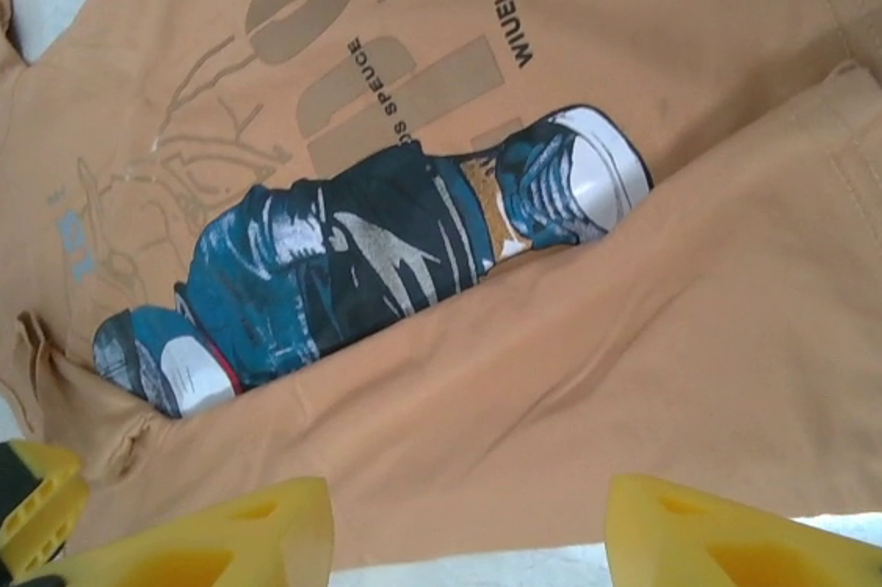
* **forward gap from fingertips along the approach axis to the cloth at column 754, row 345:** 0.092 m
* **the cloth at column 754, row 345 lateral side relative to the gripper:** Right
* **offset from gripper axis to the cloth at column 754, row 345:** Right: 0.089 m, then down: 0.029 m
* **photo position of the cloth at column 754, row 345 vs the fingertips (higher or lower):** Higher
